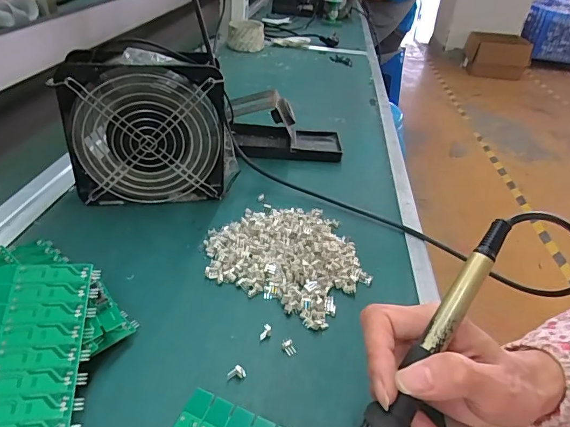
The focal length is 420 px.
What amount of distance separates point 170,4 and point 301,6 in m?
0.559

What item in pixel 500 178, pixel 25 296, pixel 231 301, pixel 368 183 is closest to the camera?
pixel 25 296

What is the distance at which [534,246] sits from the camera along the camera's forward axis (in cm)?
182.8

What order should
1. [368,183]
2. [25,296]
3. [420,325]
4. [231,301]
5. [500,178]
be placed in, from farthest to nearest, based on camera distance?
1. [500,178]
2. [368,183]
3. [231,301]
4. [25,296]
5. [420,325]

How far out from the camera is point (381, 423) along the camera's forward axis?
8.38 inches

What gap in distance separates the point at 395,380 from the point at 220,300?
17.5cm

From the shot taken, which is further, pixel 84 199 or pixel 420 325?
pixel 84 199

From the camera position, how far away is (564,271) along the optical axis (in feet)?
5.600

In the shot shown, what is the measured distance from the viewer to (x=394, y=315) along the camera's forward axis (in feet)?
0.774

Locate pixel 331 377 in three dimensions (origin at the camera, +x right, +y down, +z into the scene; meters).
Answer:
(0.032, 0.113, 0.301)

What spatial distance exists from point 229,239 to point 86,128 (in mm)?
172

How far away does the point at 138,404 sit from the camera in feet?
0.876

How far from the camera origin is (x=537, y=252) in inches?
70.53

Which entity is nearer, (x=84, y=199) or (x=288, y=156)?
(x=84, y=199)

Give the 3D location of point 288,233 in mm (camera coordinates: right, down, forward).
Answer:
(3, 19, 411)

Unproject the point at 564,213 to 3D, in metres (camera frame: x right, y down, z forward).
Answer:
(1.431, -0.004, 2.194)

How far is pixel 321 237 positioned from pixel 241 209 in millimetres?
105

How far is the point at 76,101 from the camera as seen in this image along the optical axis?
0.374m

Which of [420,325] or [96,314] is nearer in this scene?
[420,325]

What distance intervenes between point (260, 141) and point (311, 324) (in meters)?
0.337

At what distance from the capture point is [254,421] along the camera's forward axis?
25.8 cm

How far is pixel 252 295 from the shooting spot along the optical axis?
0.357 meters

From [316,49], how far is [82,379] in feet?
3.263
